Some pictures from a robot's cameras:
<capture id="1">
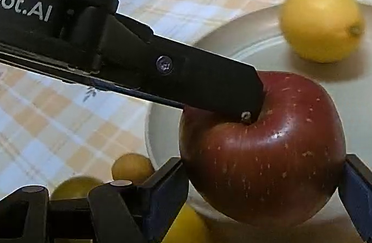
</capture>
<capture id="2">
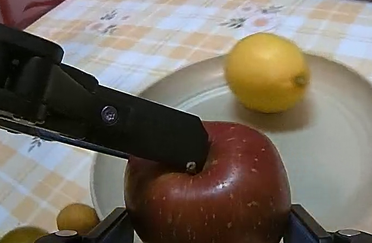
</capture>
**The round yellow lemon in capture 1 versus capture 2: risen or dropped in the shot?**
risen

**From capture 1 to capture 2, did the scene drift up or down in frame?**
down

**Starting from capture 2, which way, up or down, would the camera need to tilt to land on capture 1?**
down

